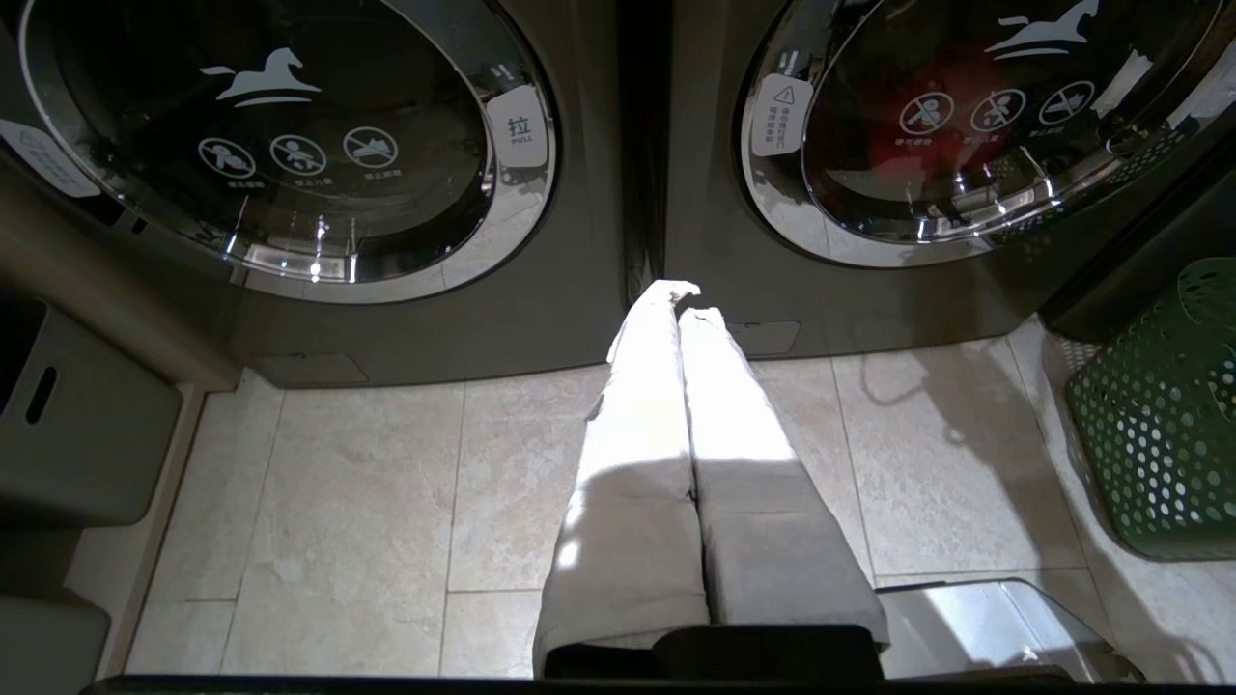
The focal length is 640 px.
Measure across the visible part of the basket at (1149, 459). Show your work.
True size ≈ 38.4 cm
Edge pixels: (1149, 306), (1149, 557)
Size in the image = 557 − 306 = 251 px
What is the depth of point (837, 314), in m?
1.032
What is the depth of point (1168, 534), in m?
0.892
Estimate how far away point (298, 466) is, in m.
1.120
